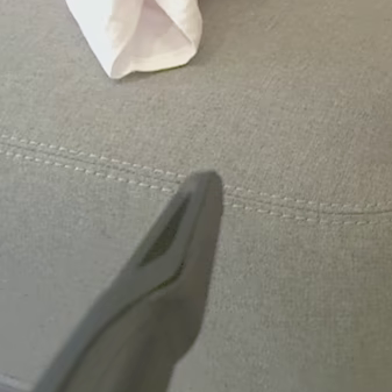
Seen from the camera, the grey seat at pixel (307, 100) lies at a depth of three hundred twenty-two millimetres.
Looking through the camera, point (274, 362) is about three hundred thirty-one millimetres away.
The z-distance from the camera to point (214, 373) is three hundred sixty-one millimetres.
From point (214, 373) to the grey seat at pixel (307, 100) it is one hundred seventy-one millimetres.
Of point (362, 358) and point (113, 320), the lower depth value goes to point (113, 320).
The z-distance from the camera to point (183, 164) is three hundred seventeen millimetres.
From point (274, 362) to point (299, 177) it is one hundred seven millimetres.
